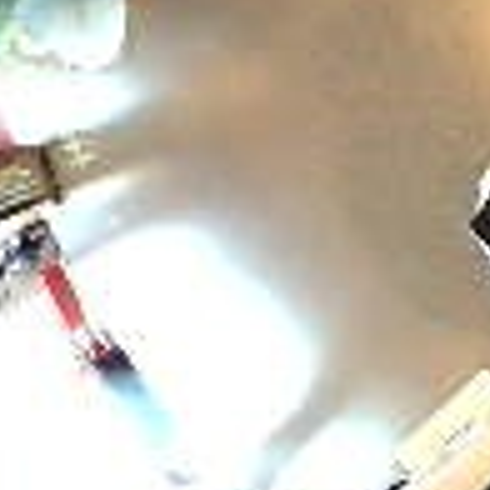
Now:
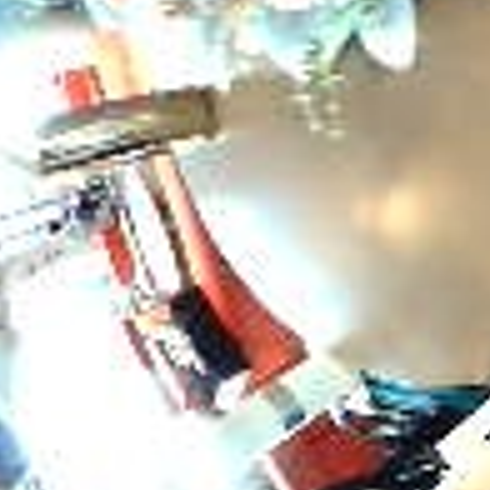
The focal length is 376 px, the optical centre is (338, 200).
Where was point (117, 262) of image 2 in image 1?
[65, 305]
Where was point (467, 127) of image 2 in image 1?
[324, 245]
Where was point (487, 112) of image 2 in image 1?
[360, 218]
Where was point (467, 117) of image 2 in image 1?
[320, 225]
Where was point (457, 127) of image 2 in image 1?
[306, 242]
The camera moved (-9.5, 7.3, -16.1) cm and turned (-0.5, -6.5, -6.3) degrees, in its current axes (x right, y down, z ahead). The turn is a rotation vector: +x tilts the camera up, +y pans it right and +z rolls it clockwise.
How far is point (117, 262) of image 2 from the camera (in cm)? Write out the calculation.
Match in image 1: (65, 305)
Lens distortion: too large to triangulate
Depth ≈ 354.5 cm
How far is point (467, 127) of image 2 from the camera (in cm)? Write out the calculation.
Match in image 1: (324, 245)
Lens distortion: too large to triangulate
Depth ≈ 28.9 cm
